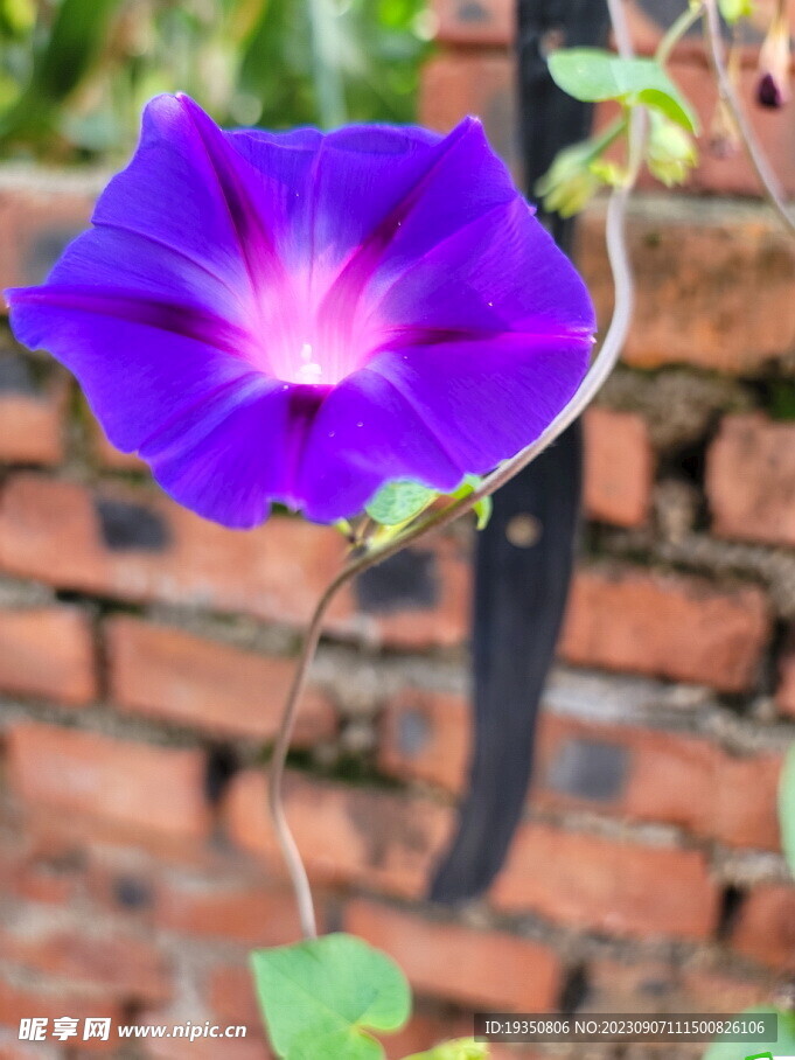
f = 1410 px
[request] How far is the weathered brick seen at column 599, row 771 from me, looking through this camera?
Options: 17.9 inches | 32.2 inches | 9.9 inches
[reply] 32.2 inches
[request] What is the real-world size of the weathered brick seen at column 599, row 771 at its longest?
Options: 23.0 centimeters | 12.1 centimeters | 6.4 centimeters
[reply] 23.0 centimeters
